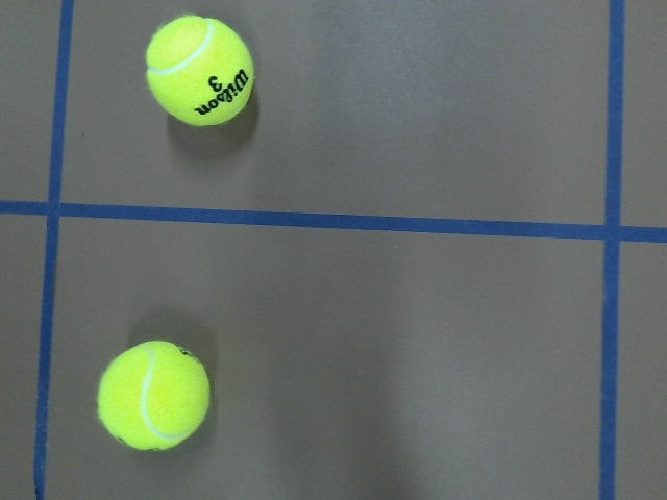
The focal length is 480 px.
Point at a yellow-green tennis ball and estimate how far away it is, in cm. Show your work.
Position in the image: (153, 388)
Endpoints: (98, 395), (208, 395)
Size in the image = 208 - 98 = 110 px
True size: about 6.6 cm
Distance = focal length * true size / size in the image = 480 * 6.6 / 110 = 28.8 cm
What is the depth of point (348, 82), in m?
0.336
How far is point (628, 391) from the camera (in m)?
0.312
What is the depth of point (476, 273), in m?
0.324
